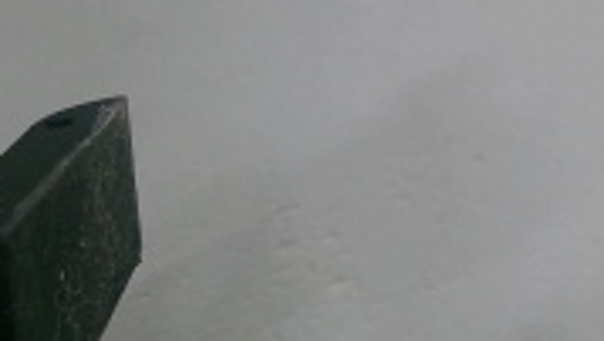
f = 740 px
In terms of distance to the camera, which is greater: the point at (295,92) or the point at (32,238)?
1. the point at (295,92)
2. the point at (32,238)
1
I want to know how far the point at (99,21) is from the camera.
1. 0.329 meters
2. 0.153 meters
2
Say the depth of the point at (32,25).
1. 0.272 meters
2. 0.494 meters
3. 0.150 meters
3
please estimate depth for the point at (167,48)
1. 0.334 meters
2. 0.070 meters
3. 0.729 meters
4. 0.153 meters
4
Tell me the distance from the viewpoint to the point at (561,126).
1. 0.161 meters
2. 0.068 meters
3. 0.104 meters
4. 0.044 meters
1
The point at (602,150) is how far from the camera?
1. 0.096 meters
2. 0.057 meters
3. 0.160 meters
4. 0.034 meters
3
